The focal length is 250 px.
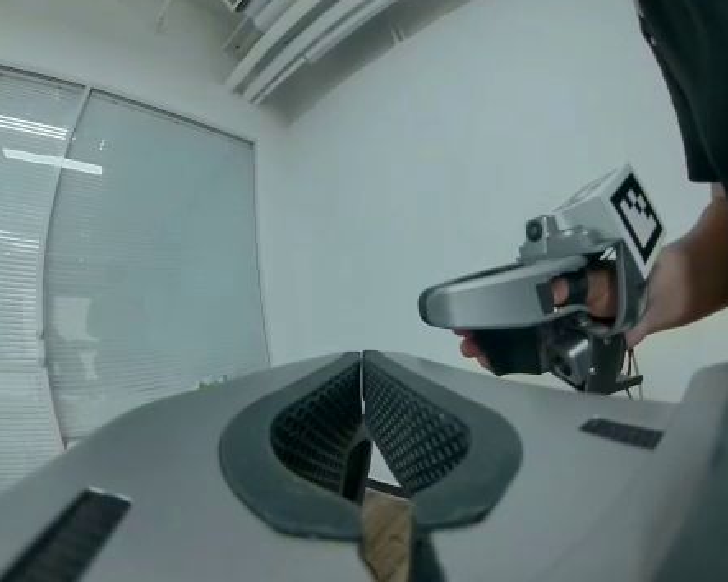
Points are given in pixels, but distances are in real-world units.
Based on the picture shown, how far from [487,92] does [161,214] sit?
5.532ft

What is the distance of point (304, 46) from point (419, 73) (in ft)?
2.465

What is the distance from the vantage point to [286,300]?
1.535 metres

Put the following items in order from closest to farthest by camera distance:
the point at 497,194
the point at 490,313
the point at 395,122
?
the point at 490,313 < the point at 497,194 < the point at 395,122

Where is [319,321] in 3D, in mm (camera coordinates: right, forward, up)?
(-261, 1475, -184)

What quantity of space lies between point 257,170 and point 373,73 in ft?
3.274

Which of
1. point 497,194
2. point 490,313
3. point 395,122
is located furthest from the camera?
point 395,122

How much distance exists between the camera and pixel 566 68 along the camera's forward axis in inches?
24.78

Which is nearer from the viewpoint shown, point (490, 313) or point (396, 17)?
point (490, 313)

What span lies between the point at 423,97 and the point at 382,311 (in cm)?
114.1

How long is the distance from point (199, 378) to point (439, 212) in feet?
4.524

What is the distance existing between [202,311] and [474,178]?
142.8 centimetres

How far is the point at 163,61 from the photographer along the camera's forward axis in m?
0.847

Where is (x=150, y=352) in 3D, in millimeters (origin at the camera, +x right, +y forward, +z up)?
(-933, 911, -312)

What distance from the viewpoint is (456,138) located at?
967mm

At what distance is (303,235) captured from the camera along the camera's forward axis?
5.013 ft

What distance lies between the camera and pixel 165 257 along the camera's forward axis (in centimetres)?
99.3

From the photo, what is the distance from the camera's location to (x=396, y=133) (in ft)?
3.702

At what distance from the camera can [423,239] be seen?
43.20 inches

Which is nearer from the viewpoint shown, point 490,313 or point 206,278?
point 490,313

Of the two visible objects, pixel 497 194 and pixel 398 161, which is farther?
pixel 398 161

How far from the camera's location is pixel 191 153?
1079mm

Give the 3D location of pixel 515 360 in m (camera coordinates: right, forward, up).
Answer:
(0.137, 0.210, -0.068)
